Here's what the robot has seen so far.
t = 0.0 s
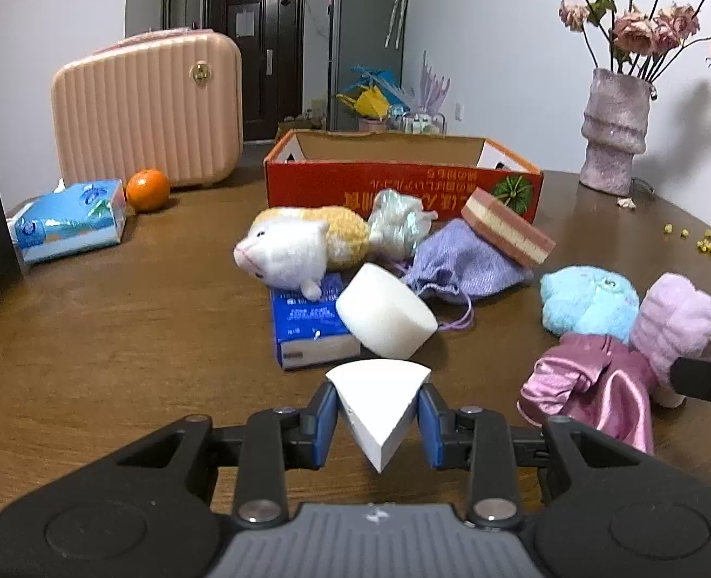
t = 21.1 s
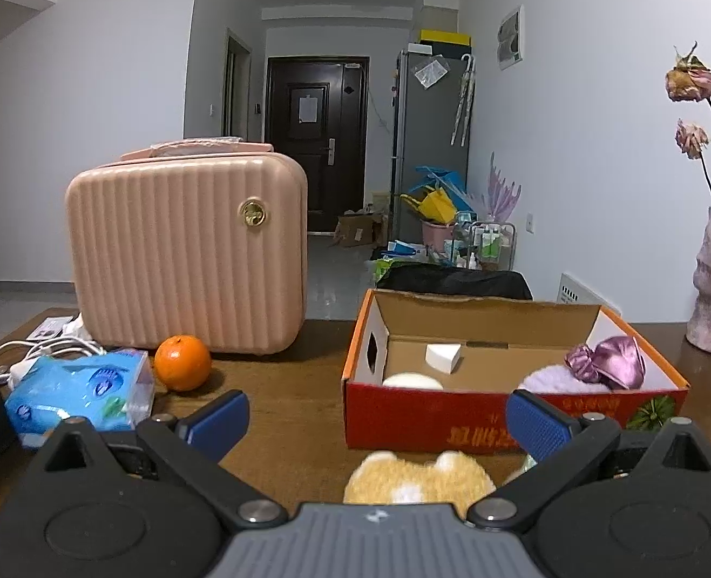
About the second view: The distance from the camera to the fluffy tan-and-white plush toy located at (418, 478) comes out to 9.0 in.
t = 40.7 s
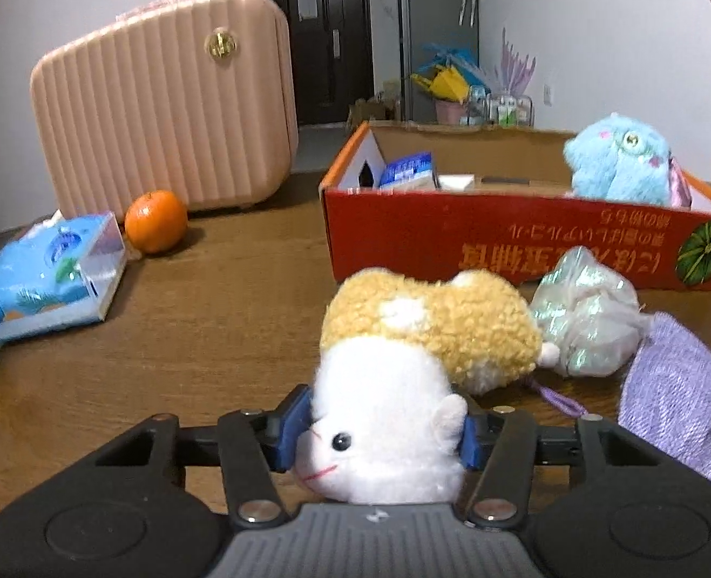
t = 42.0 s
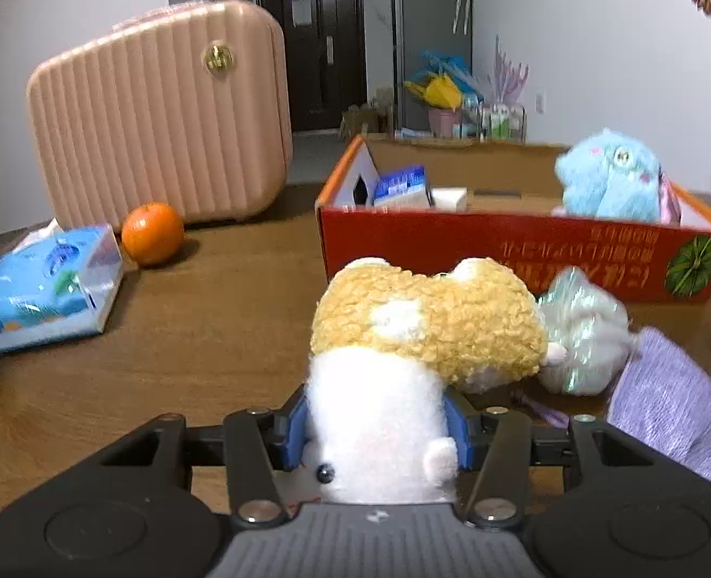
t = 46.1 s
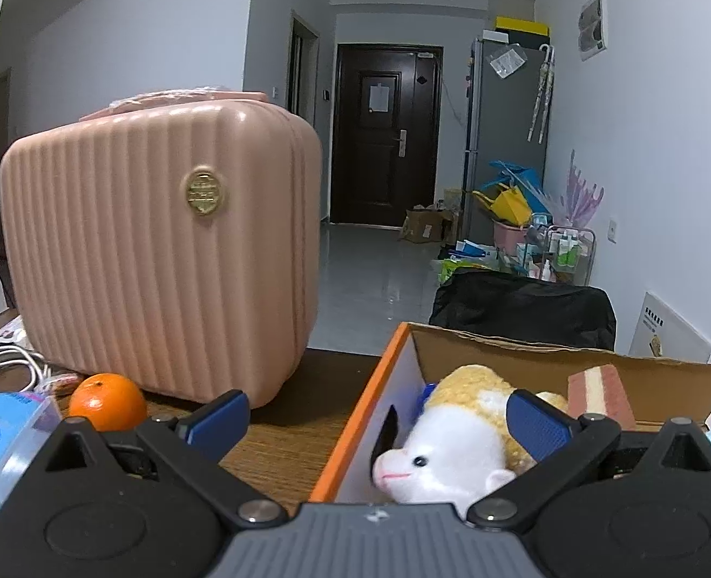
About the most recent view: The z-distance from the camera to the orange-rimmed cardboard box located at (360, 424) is 8.0 in.
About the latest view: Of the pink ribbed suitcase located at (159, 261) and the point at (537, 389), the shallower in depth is the pink ribbed suitcase located at (159, 261).
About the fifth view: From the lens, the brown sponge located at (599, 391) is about 7.5 in away.
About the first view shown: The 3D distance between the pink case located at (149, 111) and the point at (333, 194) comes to 12.4 in.
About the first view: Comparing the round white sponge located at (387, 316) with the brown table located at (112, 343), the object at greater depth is the brown table.
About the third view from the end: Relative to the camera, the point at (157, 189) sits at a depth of 15.4 in.
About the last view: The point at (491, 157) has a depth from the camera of 100.6 in.
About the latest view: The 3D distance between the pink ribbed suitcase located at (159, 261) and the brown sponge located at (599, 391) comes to 11.5 in.
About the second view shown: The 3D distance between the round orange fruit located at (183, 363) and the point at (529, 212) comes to 71.2 in.
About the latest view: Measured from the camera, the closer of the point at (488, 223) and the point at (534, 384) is the point at (534, 384).
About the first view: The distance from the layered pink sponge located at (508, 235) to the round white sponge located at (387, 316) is 6.1 in.
